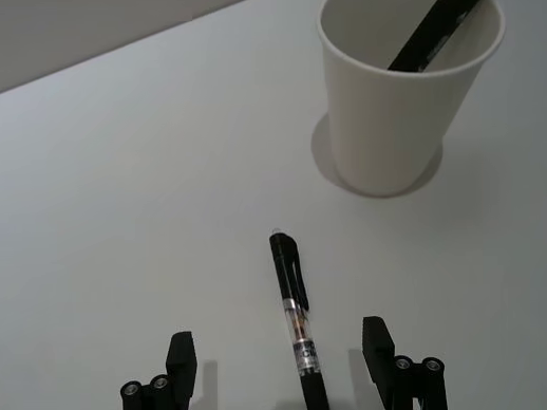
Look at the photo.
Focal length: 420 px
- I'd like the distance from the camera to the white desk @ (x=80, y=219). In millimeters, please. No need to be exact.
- ~286 mm
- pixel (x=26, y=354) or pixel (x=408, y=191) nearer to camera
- pixel (x=26, y=354)
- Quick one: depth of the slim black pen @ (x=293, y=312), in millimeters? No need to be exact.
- ~237 mm
